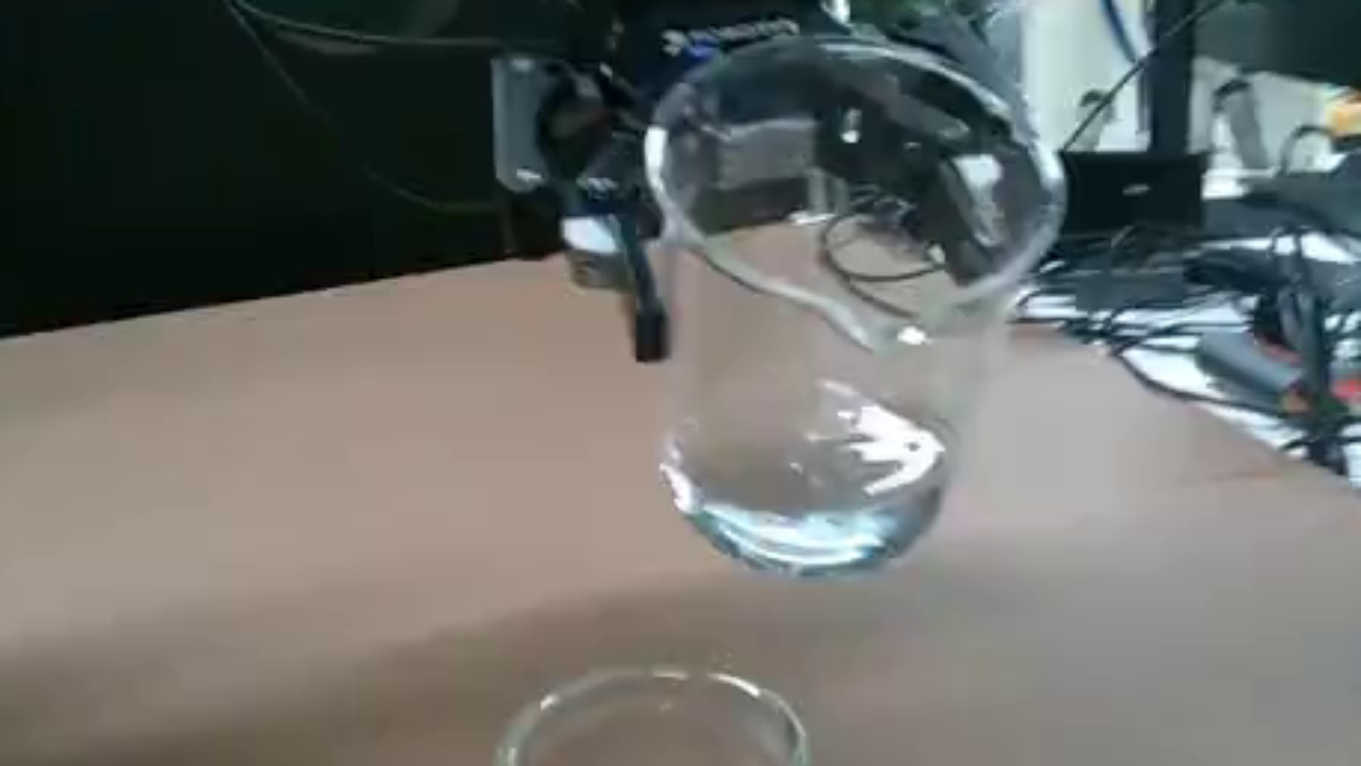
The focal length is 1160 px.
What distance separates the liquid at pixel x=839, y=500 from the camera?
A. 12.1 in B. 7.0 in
A
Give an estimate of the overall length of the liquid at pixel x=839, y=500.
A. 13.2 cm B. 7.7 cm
B
